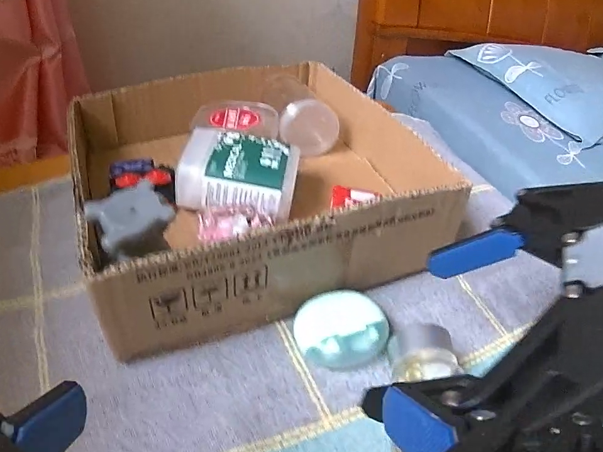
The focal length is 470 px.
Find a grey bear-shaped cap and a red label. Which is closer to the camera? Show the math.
Grey bear-shaped cap: pixel (133, 218), depth ~ 24.7 cm
Red label: pixel (245, 119), depth ~ 39.1 cm
Depths: 24.7 < 39.1
Closer to the camera: grey bear-shaped cap
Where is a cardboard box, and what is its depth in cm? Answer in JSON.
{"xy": [189, 294], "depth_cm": 25.8}
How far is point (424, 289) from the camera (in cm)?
32.4
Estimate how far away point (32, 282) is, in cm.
32.9
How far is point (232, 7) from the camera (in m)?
1.01
